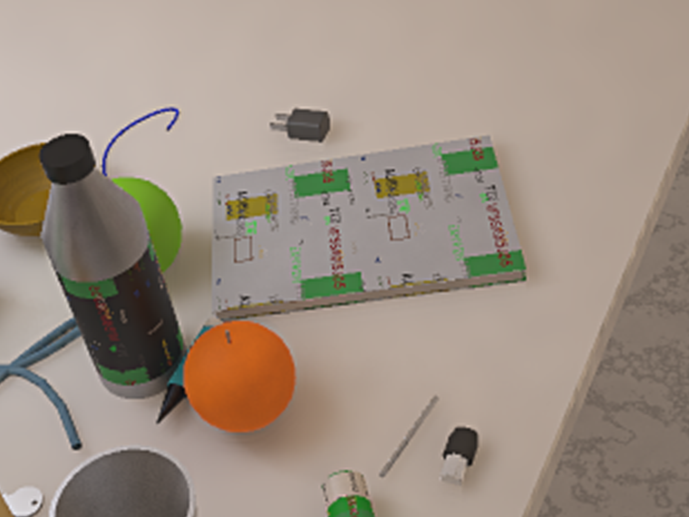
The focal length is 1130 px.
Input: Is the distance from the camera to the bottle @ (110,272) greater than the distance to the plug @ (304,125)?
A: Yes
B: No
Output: B: No
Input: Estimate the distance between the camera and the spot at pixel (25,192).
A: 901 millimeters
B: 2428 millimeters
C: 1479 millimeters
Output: A: 901 millimeters
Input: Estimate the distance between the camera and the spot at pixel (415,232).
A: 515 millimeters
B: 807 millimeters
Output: B: 807 millimeters
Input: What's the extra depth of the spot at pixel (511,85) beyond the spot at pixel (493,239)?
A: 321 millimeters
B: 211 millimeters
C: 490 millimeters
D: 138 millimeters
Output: D: 138 millimeters
